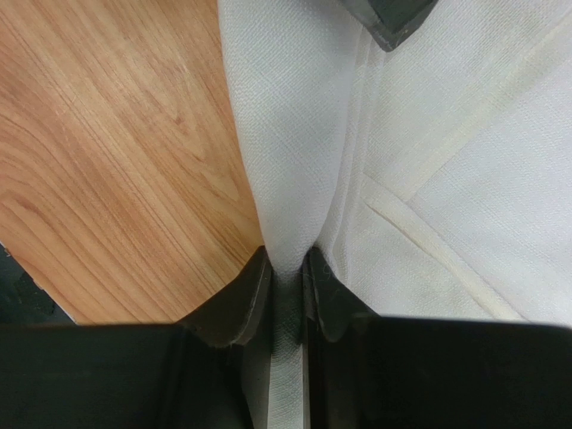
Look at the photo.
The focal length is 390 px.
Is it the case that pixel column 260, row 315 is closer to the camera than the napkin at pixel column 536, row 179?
Yep.

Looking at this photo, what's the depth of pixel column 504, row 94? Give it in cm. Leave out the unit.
15.0

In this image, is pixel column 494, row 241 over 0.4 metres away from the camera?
Nope.

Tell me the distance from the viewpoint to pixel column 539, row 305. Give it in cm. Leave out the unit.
17.7

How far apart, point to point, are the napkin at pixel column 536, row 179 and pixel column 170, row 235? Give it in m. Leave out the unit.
0.153

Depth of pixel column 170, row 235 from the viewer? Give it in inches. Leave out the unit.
5.8

